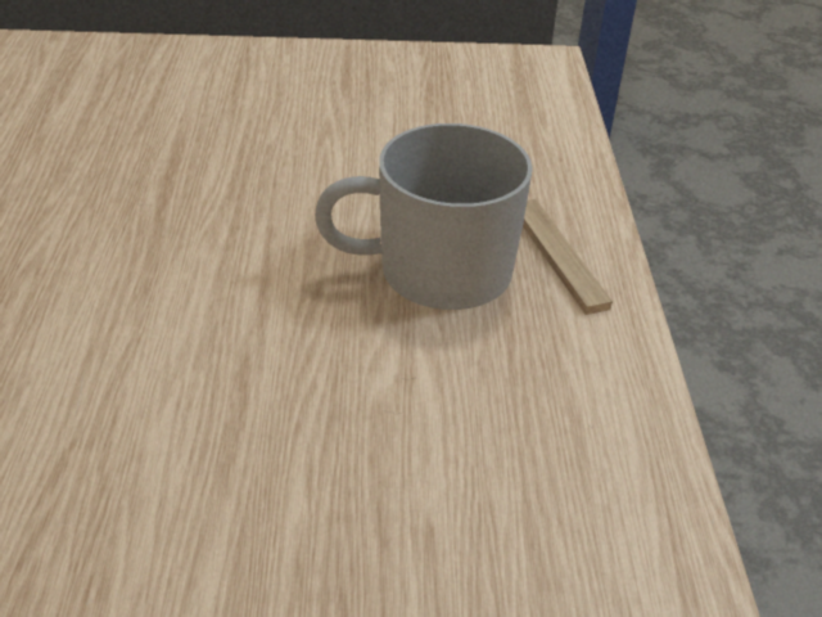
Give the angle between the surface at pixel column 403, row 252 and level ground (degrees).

87

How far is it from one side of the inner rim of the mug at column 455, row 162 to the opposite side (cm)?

8

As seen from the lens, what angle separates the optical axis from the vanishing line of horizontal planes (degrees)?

41

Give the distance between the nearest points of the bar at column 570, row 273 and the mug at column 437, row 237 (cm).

2

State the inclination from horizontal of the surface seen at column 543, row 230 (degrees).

1

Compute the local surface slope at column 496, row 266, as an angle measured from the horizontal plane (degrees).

87

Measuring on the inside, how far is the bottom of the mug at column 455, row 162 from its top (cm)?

7

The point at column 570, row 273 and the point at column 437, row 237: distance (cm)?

10

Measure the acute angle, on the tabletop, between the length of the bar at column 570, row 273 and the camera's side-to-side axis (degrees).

71

